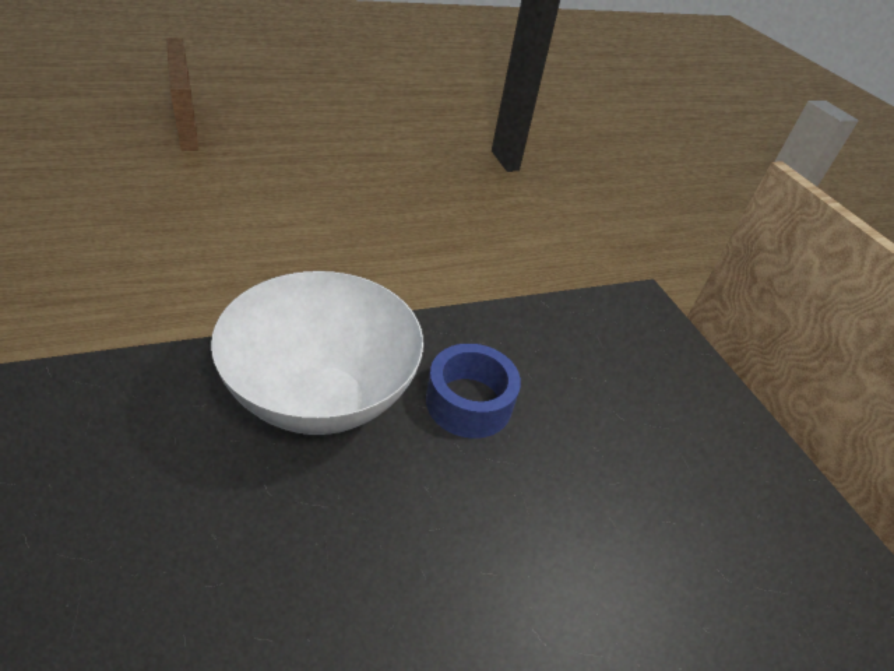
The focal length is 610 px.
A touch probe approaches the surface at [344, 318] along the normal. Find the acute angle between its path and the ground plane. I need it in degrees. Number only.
33

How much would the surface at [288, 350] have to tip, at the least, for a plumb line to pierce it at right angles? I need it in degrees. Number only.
48

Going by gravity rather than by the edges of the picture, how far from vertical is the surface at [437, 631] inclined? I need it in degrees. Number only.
90

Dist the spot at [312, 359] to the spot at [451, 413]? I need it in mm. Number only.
185

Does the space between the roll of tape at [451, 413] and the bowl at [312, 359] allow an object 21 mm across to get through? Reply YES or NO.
YES.

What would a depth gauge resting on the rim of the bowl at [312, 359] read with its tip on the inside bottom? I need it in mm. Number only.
97

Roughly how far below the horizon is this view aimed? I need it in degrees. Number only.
43

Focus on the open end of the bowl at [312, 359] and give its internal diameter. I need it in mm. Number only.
211

